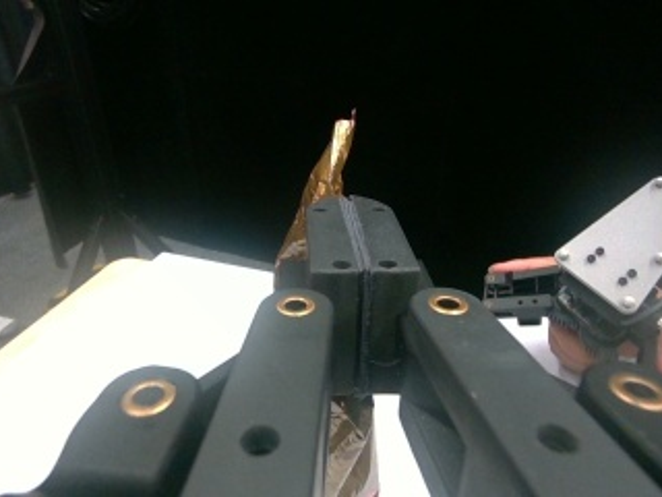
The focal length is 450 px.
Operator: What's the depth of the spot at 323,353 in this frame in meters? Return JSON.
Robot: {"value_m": 0.06}
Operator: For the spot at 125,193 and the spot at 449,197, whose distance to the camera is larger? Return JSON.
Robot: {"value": "spot at 125,193"}
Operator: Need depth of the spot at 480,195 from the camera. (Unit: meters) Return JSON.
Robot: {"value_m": 0.94}
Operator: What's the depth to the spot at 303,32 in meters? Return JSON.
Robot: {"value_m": 0.94}
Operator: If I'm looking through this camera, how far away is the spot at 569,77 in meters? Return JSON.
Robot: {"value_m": 0.79}
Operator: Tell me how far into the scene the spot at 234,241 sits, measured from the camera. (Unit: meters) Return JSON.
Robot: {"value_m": 1.27}
